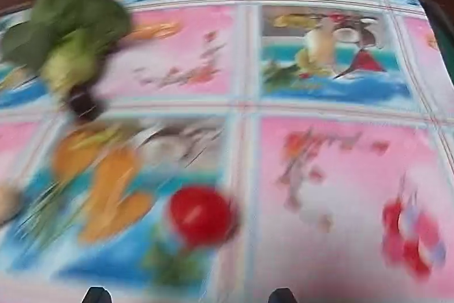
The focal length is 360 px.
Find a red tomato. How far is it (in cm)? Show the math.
Position in the image: (199, 211)
Endpoints: (170, 217), (233, 214)
Span in the image = sqrt((233 - 170)^2 + (217 - 214)^2) = 63 px
Actual span ≈ 2.9 cm
Distance = focal length * actual span / span in the image = 360 * 2.9 / 63 = 16.6 cm
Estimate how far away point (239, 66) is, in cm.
26.5
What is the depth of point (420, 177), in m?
0.179
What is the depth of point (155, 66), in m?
0.281
